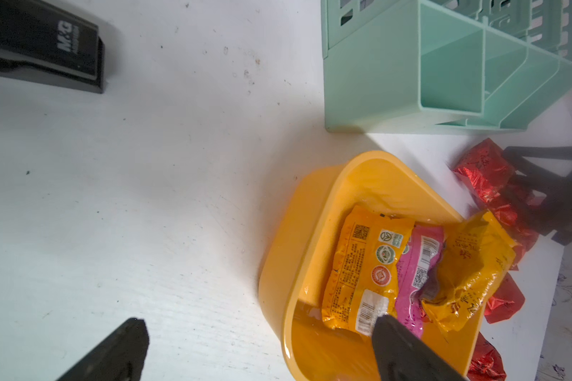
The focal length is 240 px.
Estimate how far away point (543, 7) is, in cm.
25.9
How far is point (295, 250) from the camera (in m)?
0.161
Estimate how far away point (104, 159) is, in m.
0.153
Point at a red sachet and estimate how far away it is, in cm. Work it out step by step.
Position in the image: (505, 303)
Opposite edges: (490, 323), (517, 286)
Size in pixels = √((517 - 490)² + (323 - 286)²) = 46 px
True size ≈ 6.6 cm
Distance from the camera = focal length · true size / size in pixels = 240 · 6.6 / 46 = 34.4 cm
